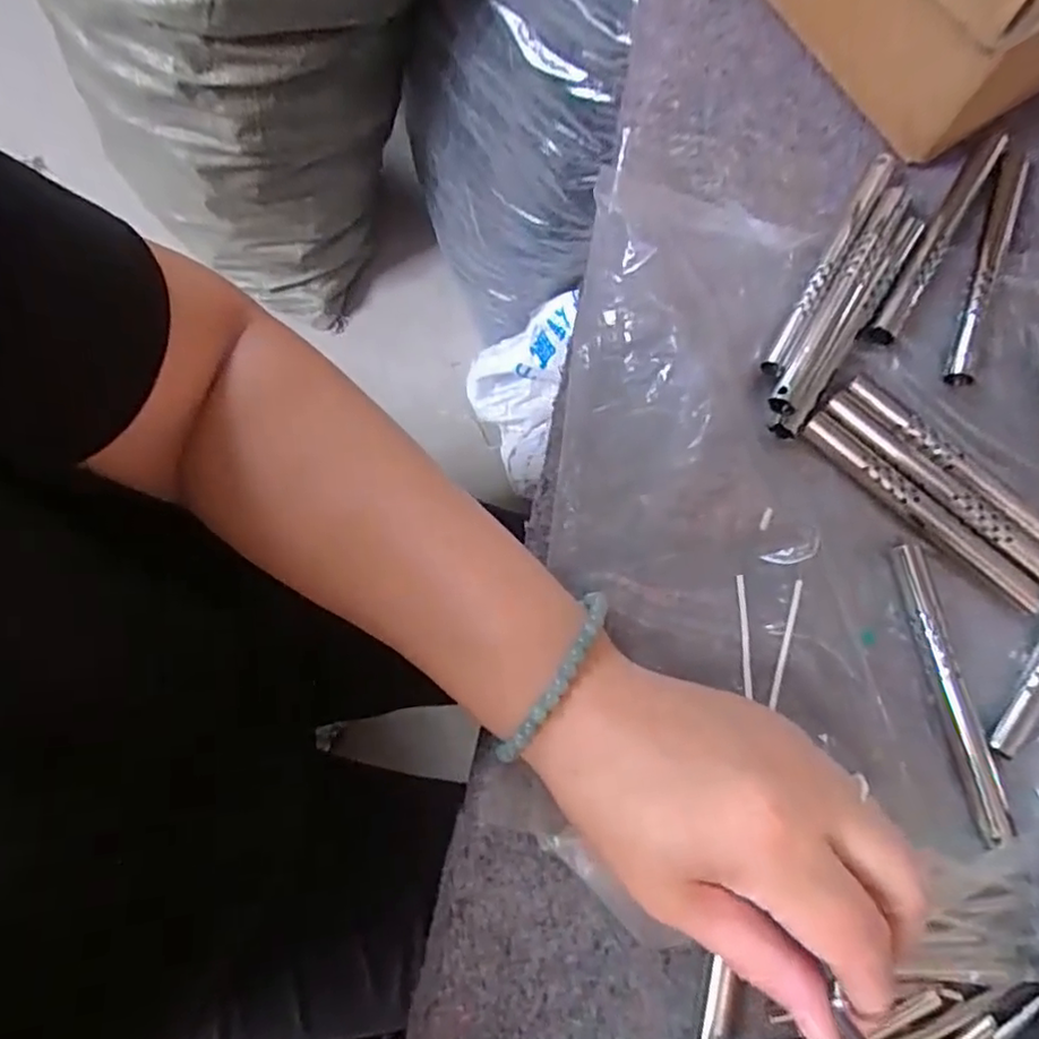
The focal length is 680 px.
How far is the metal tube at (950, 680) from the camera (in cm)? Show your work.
Edge pixels: (901, 543), (1001, 844)
Real span ≈ 11.6 cm
Span in pixels = sqrt((1001 - 901)^2 + (844 - 543)^2) = 317 px
Distance = focal length * real span / span in pixels = 680 * 11.6 / 317 = 24.9 cm
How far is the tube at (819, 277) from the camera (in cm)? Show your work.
Edge pixels: (890, 155), (768, 374)
Real span ≈ 10.4 cm
Span in pixels = sqrt((890 - 768)^2 + (374 - 155)^2) = 251 px
Distance = focal length * real span / span in pixels = 680 * 10.4 / 251 = 28.2 cm
